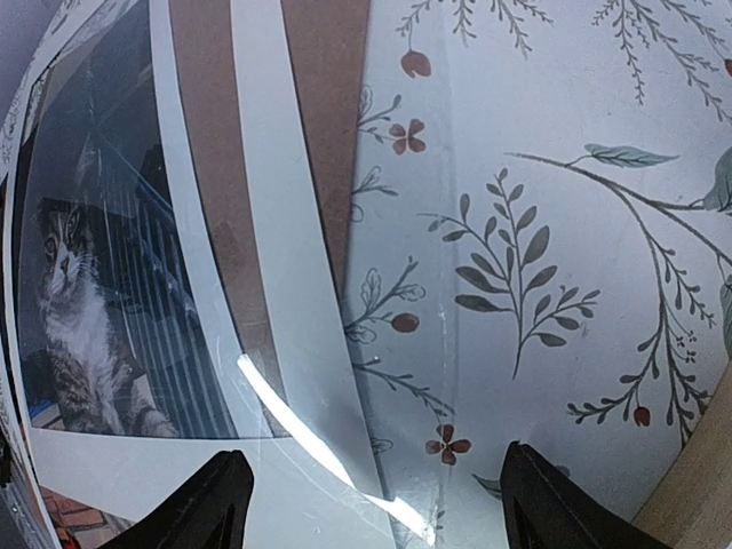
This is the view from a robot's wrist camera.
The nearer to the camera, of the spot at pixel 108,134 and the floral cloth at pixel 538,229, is the floral cloth at pixel 538,229.
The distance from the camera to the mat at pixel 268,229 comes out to 127 millimetres.
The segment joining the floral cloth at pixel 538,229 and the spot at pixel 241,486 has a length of 106 millimetres.
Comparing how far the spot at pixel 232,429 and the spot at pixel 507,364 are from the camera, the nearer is the spot at pixel 507,364.
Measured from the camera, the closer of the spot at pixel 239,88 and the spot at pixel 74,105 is the spot at pixel 239,88.
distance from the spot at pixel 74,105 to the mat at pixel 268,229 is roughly 202 millimetres
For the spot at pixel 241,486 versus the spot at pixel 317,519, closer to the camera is the spot at pixel 241,486.
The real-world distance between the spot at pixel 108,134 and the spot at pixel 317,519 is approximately 210 millimetres.
